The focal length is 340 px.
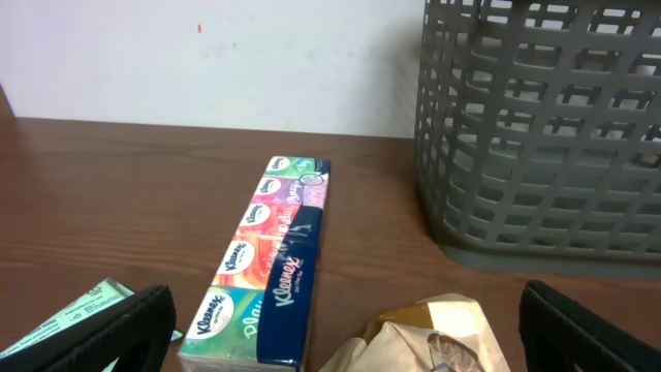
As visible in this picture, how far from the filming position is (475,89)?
0.844 ft

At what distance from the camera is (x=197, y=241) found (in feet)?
1.166

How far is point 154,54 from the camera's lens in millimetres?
547

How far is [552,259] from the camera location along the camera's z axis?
0.327 meters

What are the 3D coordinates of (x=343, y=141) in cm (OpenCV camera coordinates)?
(1.7, -8.0, 59.3)

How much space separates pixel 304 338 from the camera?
0.701 ft

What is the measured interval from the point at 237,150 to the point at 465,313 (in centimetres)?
41.2

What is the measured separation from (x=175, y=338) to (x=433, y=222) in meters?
0.326

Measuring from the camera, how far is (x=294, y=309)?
8.88 inches

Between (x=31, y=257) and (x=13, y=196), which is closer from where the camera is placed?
(x=31, y=257)

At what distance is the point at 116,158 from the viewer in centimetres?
49.4

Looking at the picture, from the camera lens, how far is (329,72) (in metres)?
0.559

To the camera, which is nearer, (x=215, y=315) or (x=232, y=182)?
(x=215, y=315)

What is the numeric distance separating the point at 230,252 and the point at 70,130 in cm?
49.8

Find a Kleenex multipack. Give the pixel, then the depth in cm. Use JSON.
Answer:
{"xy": [275, 257], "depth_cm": 26.4}

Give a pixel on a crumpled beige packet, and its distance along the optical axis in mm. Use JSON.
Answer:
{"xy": [434, 336], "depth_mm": 214}

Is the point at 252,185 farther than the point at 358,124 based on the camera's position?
No

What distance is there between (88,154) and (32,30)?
9.08 inches

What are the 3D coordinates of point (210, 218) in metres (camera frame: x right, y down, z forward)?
(-0.144, 0.037, 0.389)
